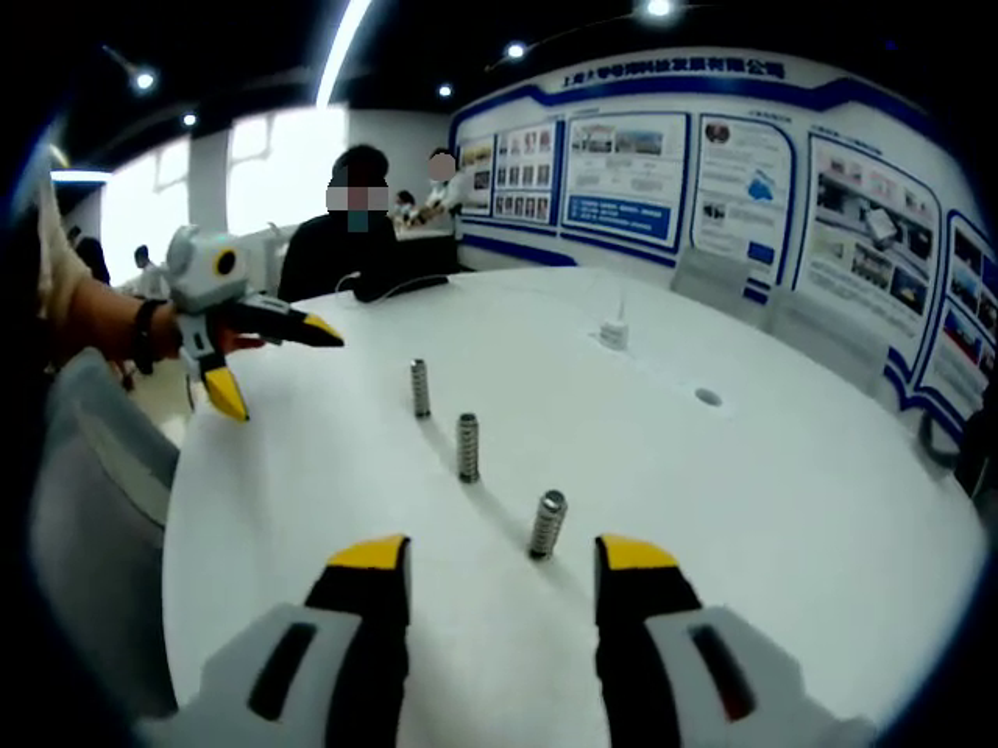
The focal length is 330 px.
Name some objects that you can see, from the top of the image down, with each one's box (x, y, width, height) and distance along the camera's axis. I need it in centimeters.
1. blue white wall poster: [561, 114, 127, 135], 195.1 cm
2. blue white wall poster: [493, 122, 64, 102], 271.7 cm
3. blue white wall poster: [458, 136, 36, 79], 338.7 cm
4. gray chair: [671, 248, 84, 71], 152.2 cm
5. white plastic device: [599, 290, 29, 61], 45.5 cm
6. silver metal spring: [410, 358, 20, 61], 27.7 cm
7. silver metal spring: [457, 413, 23, 70], 21.2 cm
8. silver metal spring: [529, 489, 39, 70], 15.7 cm

